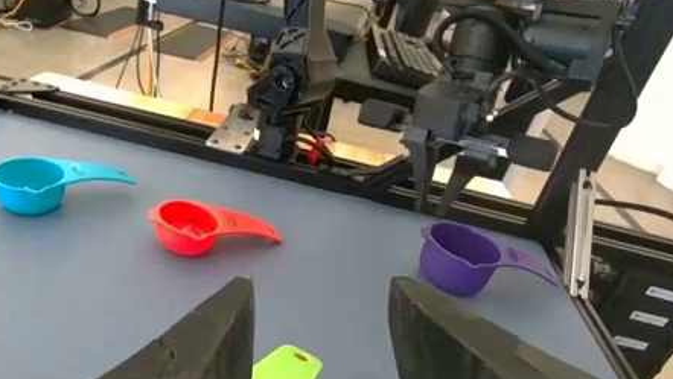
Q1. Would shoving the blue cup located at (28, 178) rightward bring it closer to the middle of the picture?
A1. yes

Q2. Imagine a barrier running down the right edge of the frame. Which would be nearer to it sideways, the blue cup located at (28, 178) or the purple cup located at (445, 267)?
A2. the purple cup

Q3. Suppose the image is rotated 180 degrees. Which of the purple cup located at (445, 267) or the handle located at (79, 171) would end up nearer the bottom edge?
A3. the handle

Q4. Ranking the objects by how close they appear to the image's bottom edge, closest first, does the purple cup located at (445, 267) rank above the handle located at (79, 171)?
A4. yes

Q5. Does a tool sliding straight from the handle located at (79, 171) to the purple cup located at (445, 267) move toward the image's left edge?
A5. no

